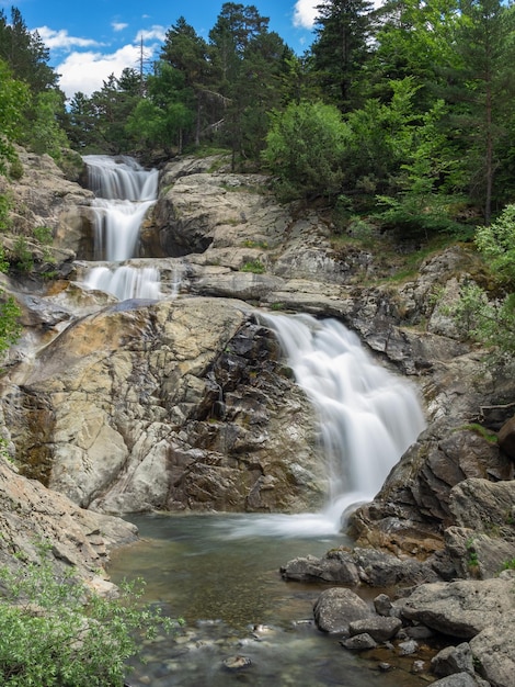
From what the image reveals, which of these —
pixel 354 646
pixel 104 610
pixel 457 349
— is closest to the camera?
pixel 104 610

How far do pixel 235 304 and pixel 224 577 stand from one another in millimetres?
11650

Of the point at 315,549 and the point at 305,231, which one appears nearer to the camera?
the point at 315,549

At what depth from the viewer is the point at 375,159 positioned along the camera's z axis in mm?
25953

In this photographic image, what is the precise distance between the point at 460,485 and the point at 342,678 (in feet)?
16.5

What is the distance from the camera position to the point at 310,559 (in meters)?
9.86

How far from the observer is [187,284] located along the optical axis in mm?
22516

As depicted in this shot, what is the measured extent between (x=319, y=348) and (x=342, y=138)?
1328 centimetres

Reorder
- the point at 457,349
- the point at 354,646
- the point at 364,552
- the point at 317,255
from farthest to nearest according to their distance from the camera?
the point at 317,255 → the point at 457,349 → the point at 364,552 → the point at 354,646

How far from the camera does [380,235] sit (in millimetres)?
25469

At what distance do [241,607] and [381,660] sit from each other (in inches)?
94.7

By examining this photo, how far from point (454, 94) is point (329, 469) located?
1627 cm

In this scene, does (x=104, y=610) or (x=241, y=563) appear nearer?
(x=104, y=610)

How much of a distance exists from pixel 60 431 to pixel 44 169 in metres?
22.5

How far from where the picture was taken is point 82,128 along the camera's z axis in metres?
55.9

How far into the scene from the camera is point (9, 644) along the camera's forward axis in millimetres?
4148

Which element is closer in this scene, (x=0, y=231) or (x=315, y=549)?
(x=315, y=549)

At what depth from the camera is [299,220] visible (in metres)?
27.2

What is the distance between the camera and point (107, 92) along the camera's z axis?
62781 millimetres

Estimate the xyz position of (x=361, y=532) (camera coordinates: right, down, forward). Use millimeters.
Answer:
(2293, 4186, 11883)

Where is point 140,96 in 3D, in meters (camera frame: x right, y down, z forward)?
(-13.86, -29.35, 63.72)

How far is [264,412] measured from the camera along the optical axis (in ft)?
54.3

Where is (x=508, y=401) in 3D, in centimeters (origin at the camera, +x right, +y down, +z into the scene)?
(644, 147, 1373)
